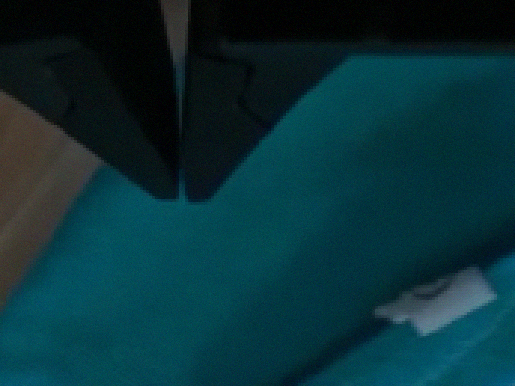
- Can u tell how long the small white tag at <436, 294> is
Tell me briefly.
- In real life, the small white tag at <436, 294> is about 2.8cm long.
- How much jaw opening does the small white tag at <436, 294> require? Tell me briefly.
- The true width of the small white tag at <436, 294> is 1.2cm.
